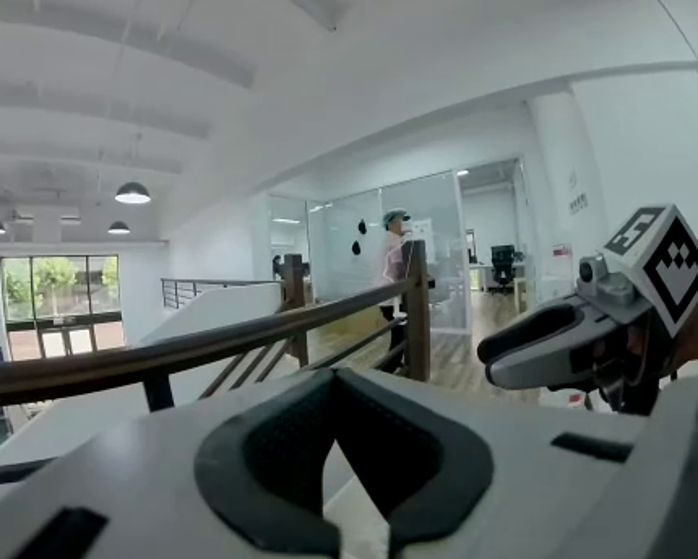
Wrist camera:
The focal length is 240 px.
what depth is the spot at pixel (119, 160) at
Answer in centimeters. 331.7 cm
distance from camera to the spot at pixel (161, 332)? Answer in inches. 63.6 in
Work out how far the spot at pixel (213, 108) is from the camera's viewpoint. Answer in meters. 3.076 m
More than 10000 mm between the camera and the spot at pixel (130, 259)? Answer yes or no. no
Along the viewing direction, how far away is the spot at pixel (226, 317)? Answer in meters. 2.104 m
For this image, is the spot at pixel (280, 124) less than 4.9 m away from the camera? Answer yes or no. yes
